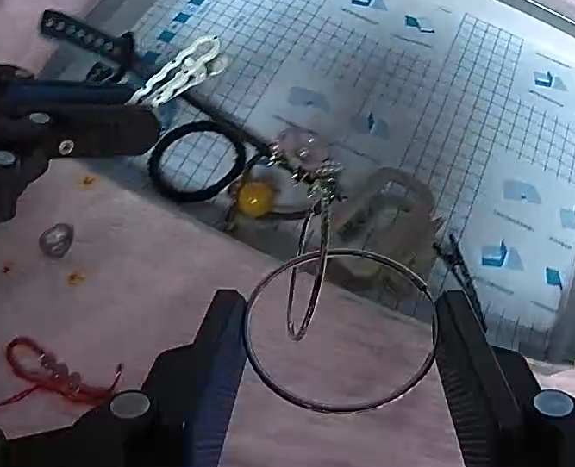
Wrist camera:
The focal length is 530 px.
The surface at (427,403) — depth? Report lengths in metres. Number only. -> 0.263
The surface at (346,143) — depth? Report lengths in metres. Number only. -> 0.321
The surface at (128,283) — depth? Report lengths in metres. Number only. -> 0.289
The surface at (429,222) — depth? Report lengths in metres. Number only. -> 0.274
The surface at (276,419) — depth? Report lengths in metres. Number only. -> 0.260
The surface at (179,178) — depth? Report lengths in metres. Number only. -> 0.312
